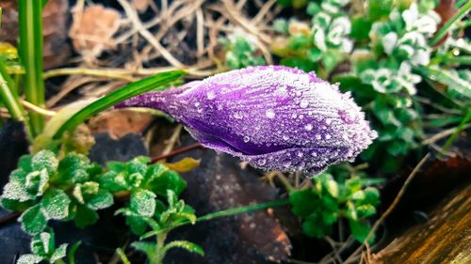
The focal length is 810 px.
### If you measured straight from point column 31, row 117 to the clump of leaves at column 334, row 206 with a ruler, what would you get? Answer in a sentence.
The real-world distance between point column 31, row 117 and the clump of leaves at column 334, row 206 is approximately 0.063 m.

### What's the distance to the dead leaf on ground at column 120, row 122 from the camera position? Answer in a sentence.
The z-distance from the camera to the dead leaf on ground at column 120, row 122 is 0.178 m.

### So how far away from us is the blade of grass at column 219, row 214 in this picture? Answer in a sentence.
The scene depth at the blade of grass at column 219, row 214 is 0.158 m.

